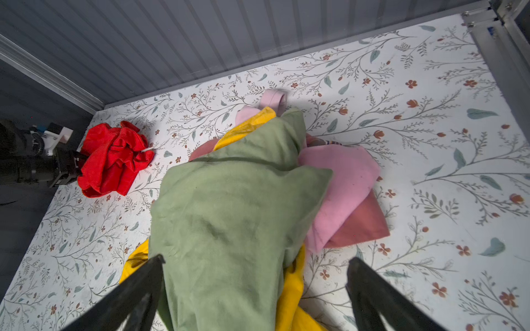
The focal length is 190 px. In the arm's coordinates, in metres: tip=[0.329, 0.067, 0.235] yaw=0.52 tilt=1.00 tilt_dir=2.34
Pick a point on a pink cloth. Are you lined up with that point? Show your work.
Pink cloth: at (354, 167)
Where the gripper would land if lowered straight down: (294, 266)
Offset right in the image ≈ 0.089 m
Offset up in the image ≈ 0.116 m
Image right, in the arm's axes = (cos(yaw), sin(yaw)) = (cos(0.52), sin(0.52)) = (0.868, 0.497)
Image up, in the arm's axes = (-sin(yaw), cos(yaw)) = (-0.497, 0.868)
Move = offset right × image right + offset up × image up = 0.089 × (0.868, 0.497) + 0.116 × (-0.497, 0.868) = (0.020, 0.145) m
Target = tip + move = (0.329, 0.067) + (0.020, 0.145) = (0.349, 0.212) m
Distance to move = √(0.020² + 0.145²) = 0.146 m
Lined up (within 0.02 m)? 0.146 ≥ 0.02, so no
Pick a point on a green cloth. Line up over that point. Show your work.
Green cloth: at (234, 209)
Where the gripper would land if lowered straight down: (294, 266)
Offset right in the image ≈ -0.054 m
Offset up in the image ≈ 0.051 m
Image right, in the arm's axes = (cos(yaw), sin(yaw)) = (cos(0.52), sin(0.52)) = (0.868, 0.497)
Image up, in the arm's axes = (-sin(yaw), cos(yaw)) = (-0.497, 0.868)
Move = offset right × image right + offset up × image up = -0.054 × (0.868, 0.497) + 0.051 × (-0.497, 0.868) = (-0.072, 0.017) m
Target = tip + move = (0.329, 0.067) + (-0.072, 0.017) = (0.257, 0.084) m
Distance to move = √((-0.072)² + 0.017²) = 0.074 m
Already lined up (within 0.02 m)? 0.074 ≥ 0.02, so no
